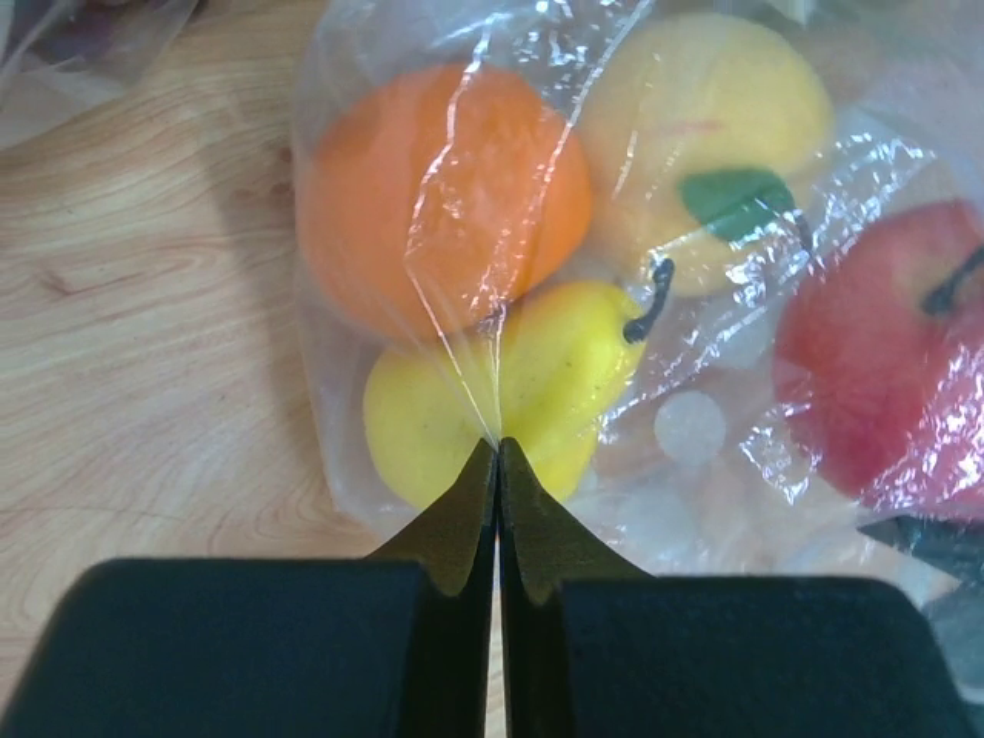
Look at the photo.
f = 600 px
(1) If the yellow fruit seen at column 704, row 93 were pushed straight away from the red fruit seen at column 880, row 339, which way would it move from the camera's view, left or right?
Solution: left
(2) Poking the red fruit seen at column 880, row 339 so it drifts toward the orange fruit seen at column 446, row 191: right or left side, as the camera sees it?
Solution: right
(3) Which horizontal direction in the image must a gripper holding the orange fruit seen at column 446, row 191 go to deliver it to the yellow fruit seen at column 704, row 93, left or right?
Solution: right
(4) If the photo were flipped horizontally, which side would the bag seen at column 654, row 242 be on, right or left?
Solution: left
